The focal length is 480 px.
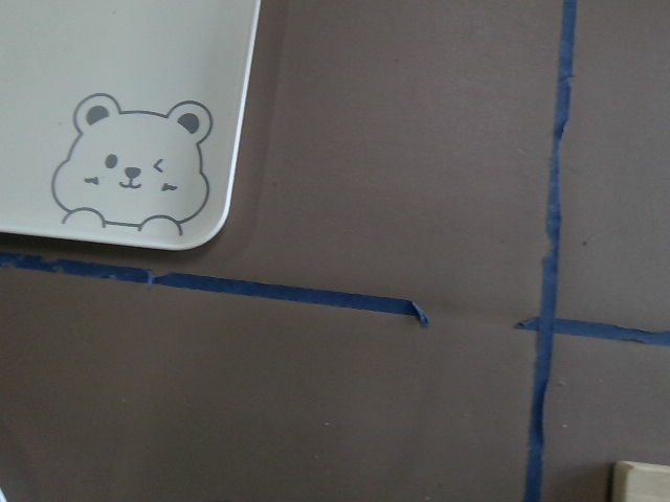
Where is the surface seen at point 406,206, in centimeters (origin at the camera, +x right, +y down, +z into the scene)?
(4.9, -3.0, 33.7)

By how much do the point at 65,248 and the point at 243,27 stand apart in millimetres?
205

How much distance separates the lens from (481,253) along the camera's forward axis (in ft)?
1.083

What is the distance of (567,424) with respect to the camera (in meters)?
0.311

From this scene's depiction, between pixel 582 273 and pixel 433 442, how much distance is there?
150 millimetres

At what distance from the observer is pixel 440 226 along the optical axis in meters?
0.334

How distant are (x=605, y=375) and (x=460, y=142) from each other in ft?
0.601

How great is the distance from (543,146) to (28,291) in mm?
374

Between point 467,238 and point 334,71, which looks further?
point 334,71

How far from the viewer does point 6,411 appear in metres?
0.324

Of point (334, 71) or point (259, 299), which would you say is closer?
point (259, 299)

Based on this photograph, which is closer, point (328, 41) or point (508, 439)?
point (508, 439)

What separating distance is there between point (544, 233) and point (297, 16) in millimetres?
239

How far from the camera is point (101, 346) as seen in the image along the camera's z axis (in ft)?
1.079

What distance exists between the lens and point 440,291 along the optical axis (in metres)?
0.327

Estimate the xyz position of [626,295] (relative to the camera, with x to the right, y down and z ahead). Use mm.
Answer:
(194, 31, 322)

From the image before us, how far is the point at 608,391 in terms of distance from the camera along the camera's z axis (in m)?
0.313

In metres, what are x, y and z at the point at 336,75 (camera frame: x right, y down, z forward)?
(0.000, -0.127, 0.354)

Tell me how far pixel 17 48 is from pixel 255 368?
301 millimetres

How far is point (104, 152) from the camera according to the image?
0.348 meters

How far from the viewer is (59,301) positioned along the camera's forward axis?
13.17 inches
